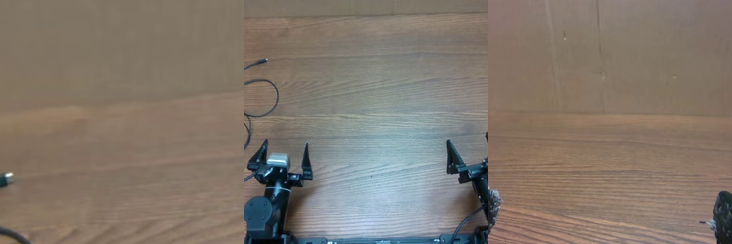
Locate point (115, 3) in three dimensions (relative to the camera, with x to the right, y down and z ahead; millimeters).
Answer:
(-6, -135, 584)

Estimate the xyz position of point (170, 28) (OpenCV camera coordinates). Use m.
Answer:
(0.059, -0.110, 0.594)

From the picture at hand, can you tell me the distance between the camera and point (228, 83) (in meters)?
0.621

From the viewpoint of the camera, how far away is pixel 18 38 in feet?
1.980

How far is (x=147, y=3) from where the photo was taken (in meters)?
0.584

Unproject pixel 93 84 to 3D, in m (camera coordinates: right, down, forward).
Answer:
(-0.033, -0.045, 0.624)

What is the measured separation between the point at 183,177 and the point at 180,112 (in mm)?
144

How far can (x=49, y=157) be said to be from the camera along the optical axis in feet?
1.692

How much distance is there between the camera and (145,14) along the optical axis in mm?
588

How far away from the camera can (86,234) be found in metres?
0.395

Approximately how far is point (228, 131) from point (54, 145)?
0.186m

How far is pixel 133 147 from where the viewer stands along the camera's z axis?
1.698ft

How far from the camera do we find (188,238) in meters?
0.374

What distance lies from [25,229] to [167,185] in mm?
128

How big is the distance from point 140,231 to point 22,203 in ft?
0.386

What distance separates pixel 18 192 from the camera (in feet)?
1.512

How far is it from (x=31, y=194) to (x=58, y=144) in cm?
9.4
